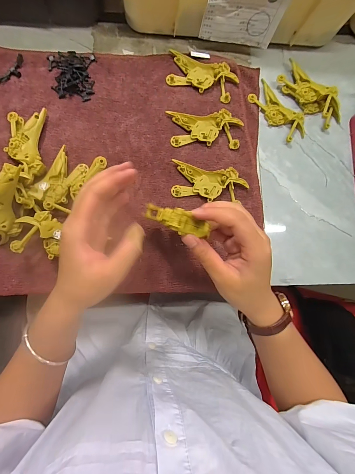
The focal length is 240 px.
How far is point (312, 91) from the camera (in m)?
0.353
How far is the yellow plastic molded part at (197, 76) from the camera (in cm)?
35.8
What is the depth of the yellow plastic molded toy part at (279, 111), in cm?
36.4
